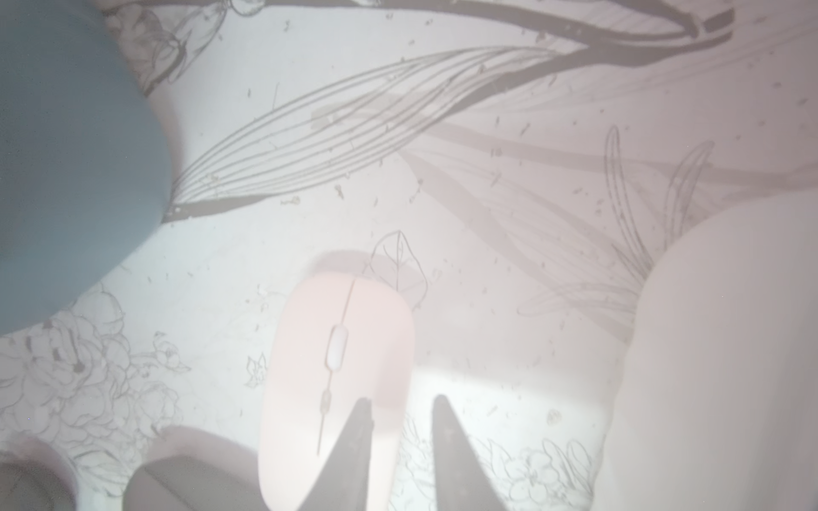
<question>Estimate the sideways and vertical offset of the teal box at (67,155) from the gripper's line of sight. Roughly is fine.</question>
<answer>left by 11 centimetres, then up by 7 centimetres</answer>
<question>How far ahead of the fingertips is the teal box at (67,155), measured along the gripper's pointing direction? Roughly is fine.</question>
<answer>4 centimetres</answer>
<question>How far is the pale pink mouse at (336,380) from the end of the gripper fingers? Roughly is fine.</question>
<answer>3 centimetres</answer>
